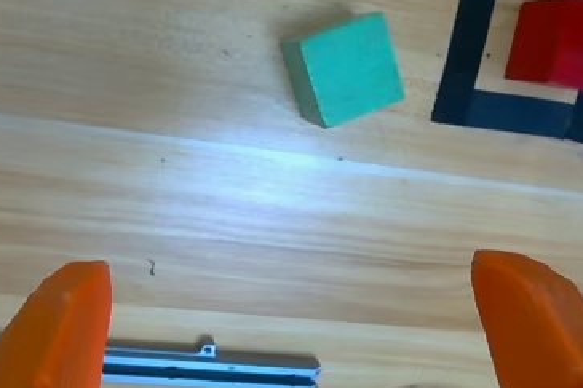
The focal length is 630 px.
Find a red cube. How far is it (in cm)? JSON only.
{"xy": [556, 39], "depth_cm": 28.8}
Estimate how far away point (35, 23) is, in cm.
28.6
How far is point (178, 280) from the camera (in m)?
0.336
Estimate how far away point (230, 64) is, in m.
0.307
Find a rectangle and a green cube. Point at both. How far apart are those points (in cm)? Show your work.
Rectangle: at (465, 34), depth ≈ 32.3 cm
Green cube: at (345, 69), depth ≈ 27.7 cm
Offset in the image plane ≈ 7.5 cm
Depth offset = 32.3 − 27.7 = 4.6 cm
Distance = √(offset in the image plane² + depth offset²) = √(7.5² + 4.6²) = 8.8 cm
